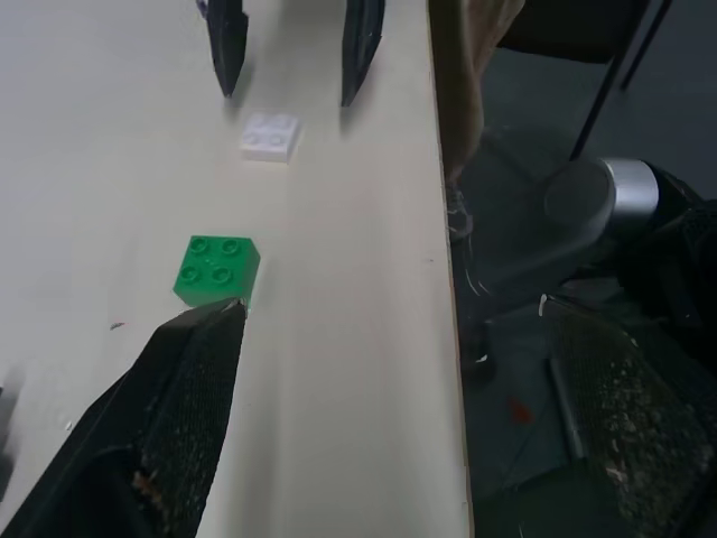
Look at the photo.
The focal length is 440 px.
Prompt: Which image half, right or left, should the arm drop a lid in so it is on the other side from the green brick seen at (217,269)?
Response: Right

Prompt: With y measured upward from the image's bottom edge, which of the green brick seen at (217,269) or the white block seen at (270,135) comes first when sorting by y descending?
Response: The white block

